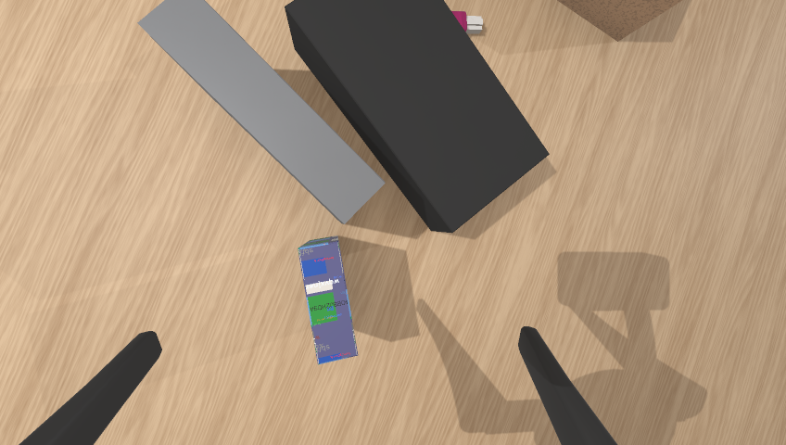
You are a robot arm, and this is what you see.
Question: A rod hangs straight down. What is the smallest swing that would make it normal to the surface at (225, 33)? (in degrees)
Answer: 0 deg.

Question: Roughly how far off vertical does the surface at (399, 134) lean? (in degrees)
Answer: 90 deg.

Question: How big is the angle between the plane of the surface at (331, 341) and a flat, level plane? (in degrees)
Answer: 0 deg.

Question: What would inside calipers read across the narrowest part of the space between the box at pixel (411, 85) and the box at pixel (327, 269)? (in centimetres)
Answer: 6 cm.

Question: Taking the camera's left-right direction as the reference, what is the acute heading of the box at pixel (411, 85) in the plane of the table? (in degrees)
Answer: 52 deg.

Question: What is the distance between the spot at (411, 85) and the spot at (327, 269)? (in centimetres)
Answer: 14 cm.

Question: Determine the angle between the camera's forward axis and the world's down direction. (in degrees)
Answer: 9 deg.

